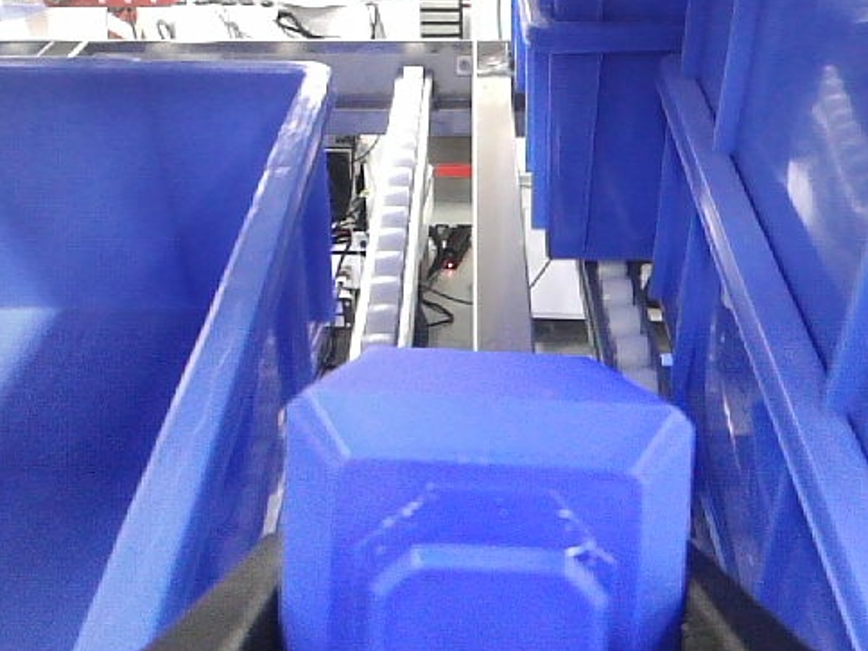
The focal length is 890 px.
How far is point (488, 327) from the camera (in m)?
0.583
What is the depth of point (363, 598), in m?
0.091
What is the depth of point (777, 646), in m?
0.086
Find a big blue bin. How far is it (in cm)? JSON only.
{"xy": [596, 40], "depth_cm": 54.9}
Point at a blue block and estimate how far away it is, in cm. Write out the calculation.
Pixel: (485, 512)
Endpoints: (287, 559), (682, 579)
Apparent span = sqrt((682 - 287)^2 + (579 - 559)^2) = 396 px
Real span: about 4.3 cm
Depth = focal length * real span / apparent span = 890 * 4.3 / 396 = 9.7 cm
